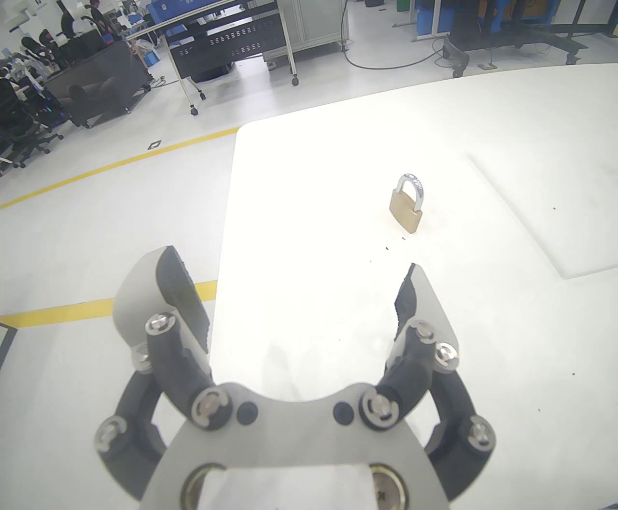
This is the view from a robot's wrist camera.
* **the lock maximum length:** 60 mm
